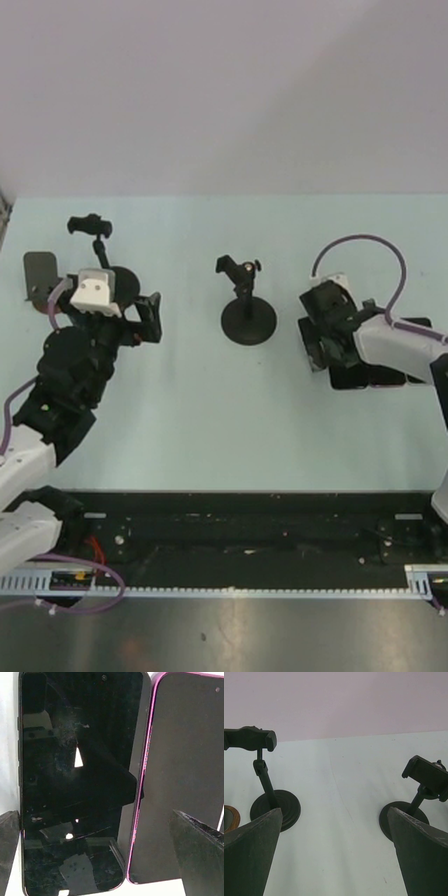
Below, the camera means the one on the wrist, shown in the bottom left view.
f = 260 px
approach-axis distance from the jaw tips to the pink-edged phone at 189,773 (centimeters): 3.5
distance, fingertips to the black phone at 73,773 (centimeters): 2.8
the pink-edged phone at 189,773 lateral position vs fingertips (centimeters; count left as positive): -6.3
